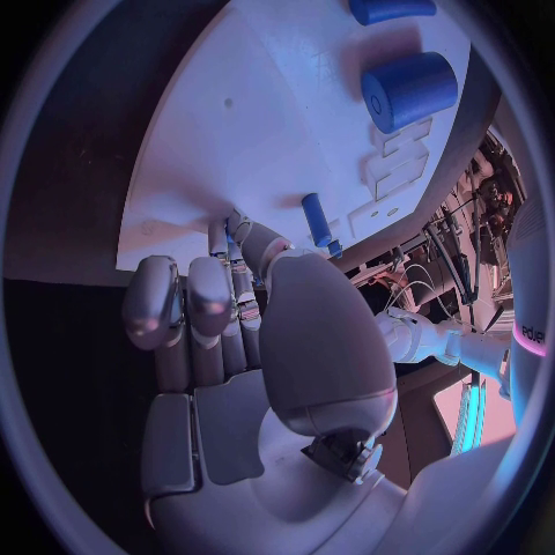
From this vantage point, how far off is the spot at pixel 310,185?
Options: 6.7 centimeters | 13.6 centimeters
13.6 centimeters
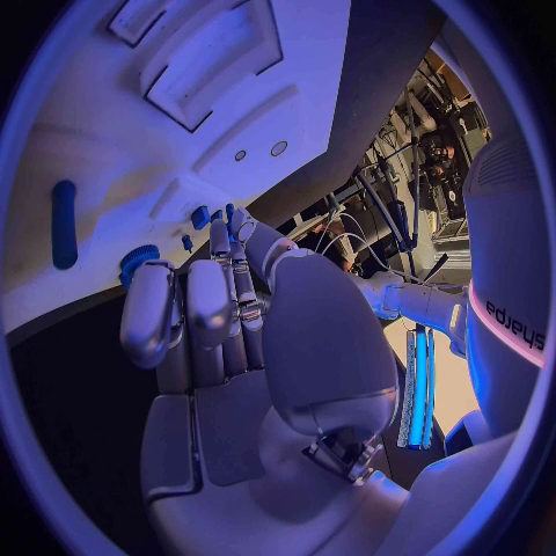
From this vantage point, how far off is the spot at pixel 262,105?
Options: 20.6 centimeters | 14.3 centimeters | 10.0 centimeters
10.0 centimeters
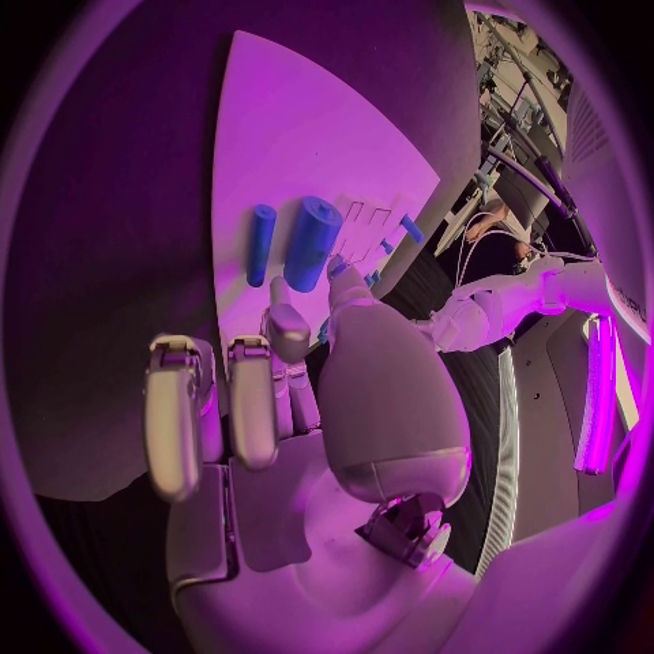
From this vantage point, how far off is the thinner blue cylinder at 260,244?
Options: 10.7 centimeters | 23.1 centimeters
10.7 centimeters
